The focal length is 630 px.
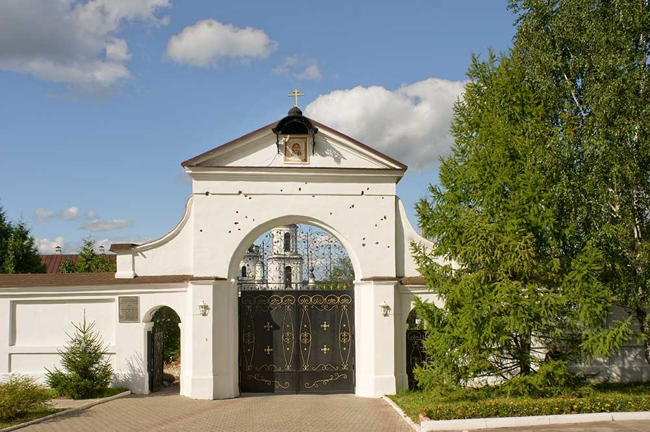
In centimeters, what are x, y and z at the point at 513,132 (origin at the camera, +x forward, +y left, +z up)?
(1398, -421, 188)

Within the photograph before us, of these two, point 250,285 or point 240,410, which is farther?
point 250,285

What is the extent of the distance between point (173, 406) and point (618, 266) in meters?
10.7

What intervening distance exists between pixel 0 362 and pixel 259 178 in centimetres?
854

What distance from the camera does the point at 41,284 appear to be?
16969 millimetres

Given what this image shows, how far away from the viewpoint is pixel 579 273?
1309 cm

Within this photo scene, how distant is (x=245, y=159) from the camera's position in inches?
658

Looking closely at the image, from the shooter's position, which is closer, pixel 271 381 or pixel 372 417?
pixel 372 417

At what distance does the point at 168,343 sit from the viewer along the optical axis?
26.4 m

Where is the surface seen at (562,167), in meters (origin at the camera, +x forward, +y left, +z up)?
(13.65, -5.19, 1.05)

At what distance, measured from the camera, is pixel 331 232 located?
664 inches

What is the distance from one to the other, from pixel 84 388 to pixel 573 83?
14.1m

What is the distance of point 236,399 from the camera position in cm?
1600

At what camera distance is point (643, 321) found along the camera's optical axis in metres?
14.5

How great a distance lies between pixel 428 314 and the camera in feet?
45.9

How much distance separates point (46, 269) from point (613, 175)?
31221mm

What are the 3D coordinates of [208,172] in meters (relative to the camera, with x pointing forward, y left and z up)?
(16.56, 3.09, 1.15)

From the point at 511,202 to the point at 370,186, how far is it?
4427mm

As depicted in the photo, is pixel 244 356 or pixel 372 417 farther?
pixel 244 356

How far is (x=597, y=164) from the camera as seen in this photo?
1370 cm

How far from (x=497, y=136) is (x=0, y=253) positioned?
26.1 meters
